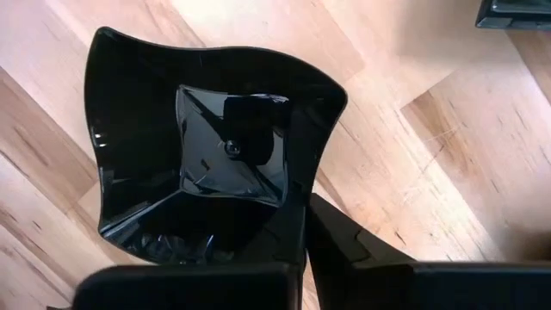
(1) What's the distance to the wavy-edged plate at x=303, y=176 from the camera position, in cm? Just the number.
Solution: 12.2
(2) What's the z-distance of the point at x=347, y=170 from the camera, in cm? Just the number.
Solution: 12.8
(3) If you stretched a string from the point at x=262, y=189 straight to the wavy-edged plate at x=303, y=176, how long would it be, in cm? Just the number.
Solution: 2.0
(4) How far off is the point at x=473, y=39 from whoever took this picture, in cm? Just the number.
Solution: 10.3
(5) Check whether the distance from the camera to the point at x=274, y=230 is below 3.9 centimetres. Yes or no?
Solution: no
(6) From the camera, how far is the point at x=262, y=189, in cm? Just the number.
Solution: 12.8
